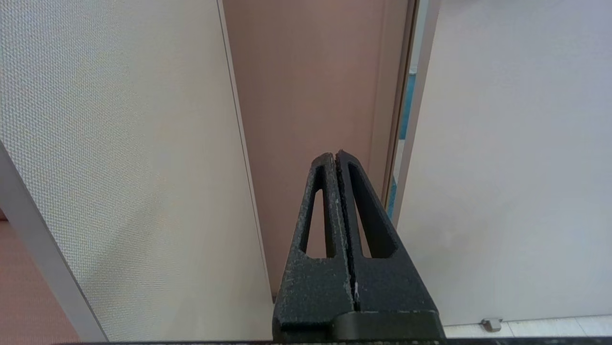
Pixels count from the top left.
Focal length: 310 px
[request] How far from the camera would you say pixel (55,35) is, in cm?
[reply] 18cm.
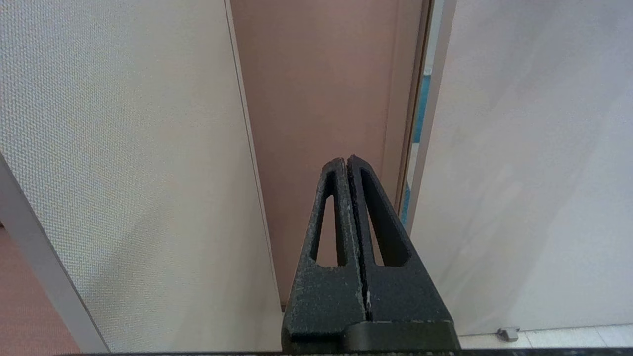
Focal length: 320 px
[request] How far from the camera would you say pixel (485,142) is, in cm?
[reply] 53cm.
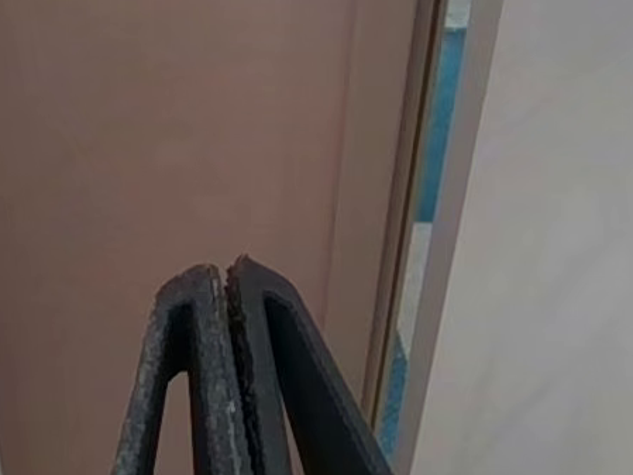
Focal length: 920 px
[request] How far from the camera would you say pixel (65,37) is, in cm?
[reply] 57cm.
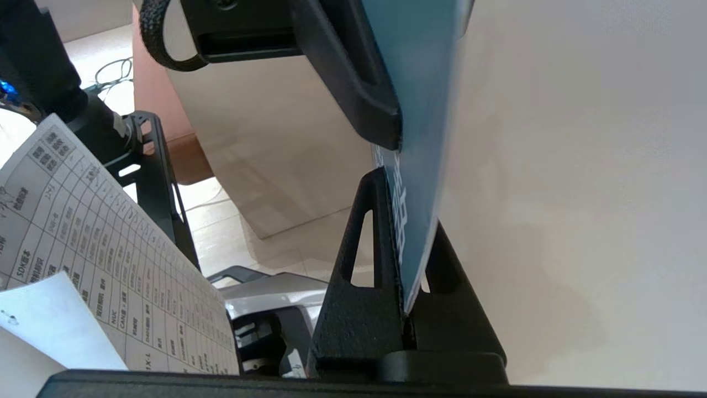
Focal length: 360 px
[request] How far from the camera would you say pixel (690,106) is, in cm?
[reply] 21cm.
